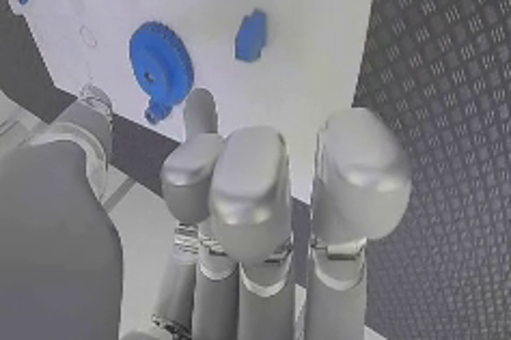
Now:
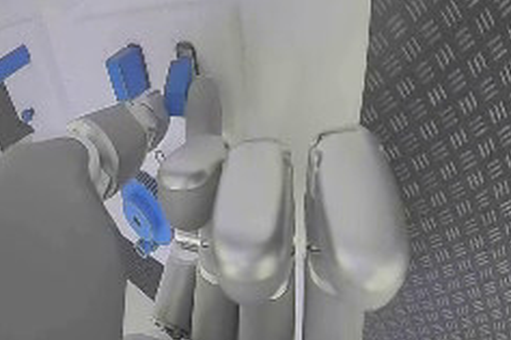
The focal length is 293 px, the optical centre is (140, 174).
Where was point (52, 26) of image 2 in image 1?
out of view
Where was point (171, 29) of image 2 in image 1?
out of view
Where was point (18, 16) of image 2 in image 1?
out of view
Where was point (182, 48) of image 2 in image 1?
out of view
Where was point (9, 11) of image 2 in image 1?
out of view
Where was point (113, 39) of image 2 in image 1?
out of view
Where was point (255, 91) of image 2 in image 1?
out of view
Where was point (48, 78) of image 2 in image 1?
out of view
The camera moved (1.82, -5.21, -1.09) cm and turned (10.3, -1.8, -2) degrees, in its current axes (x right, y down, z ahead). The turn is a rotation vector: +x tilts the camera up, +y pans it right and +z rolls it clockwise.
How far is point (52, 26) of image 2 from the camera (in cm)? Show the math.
Same point in image 1: out of view, so can't triangulate
Depth ≈ 21.4 cm
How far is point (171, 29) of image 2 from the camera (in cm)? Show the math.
Same point in image 1: out of view, so can't triangulate
Depth ≈ 12.9 cm
